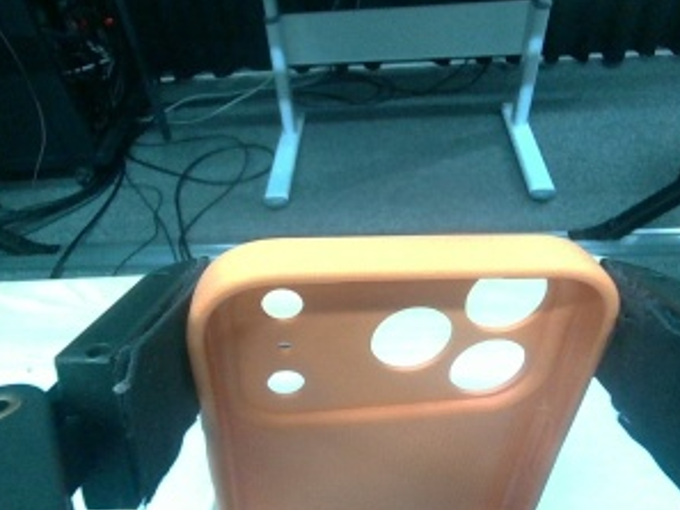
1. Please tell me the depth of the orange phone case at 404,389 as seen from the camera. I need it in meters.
Maybe 0.093 metres.
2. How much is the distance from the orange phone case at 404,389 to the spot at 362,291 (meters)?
roughly 0.023 metres
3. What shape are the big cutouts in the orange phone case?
Round
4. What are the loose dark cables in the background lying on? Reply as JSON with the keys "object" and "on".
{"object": "cables", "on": "floor"}
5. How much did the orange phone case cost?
I can't tell the price of the phone case from the photo.
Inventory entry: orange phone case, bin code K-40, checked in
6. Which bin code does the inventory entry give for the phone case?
The inventory entry gives the bin code K-40.
